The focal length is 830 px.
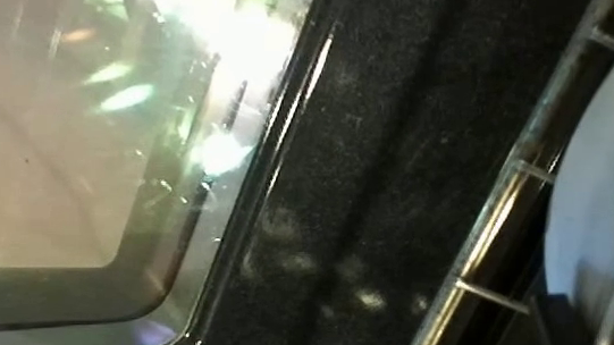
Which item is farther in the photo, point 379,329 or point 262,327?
point 379,329

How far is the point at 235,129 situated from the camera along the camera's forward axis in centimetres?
36.3

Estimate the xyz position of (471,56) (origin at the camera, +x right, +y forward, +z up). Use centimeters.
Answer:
(7.6, 38.1, 5.3)

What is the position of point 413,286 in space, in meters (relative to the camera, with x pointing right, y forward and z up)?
(0.059, 0.452, -0.063)

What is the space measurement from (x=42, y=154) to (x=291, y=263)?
11.4 cm

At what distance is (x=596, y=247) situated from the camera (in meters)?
0.144

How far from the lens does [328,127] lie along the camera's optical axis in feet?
1.175

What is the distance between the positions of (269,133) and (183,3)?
0.197 ft

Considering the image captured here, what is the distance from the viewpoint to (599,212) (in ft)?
0.485

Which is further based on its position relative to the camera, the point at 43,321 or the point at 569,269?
the point at 43,321

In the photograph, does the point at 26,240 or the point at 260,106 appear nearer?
the point at 260,106

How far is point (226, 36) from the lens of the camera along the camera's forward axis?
355mm

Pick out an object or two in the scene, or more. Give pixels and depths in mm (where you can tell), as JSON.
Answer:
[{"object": "wire oven rack", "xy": [496, 218]}, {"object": "oven door", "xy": [337, 229], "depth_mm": 396}]

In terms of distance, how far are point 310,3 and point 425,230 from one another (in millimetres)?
148

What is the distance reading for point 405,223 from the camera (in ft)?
1.376

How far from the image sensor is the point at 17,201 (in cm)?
37.1

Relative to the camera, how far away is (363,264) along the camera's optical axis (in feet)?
1.376

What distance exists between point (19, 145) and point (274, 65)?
10.5cm
